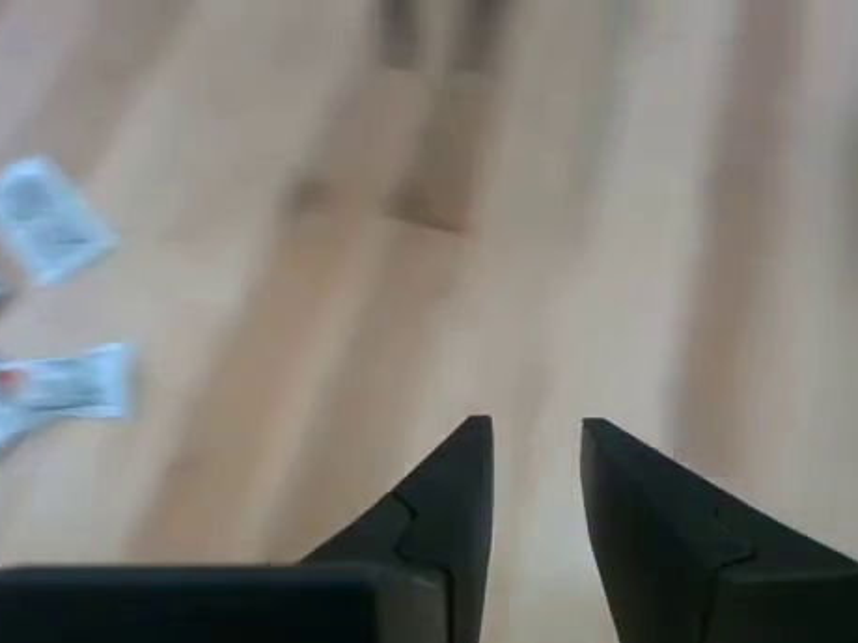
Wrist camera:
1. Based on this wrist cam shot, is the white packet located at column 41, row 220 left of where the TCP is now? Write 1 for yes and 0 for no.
1
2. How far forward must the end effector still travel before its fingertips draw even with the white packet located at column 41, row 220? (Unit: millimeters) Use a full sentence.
The remaining forward travel before the fingers are even with the white packet located at column 41, row 220 is 161 mm.
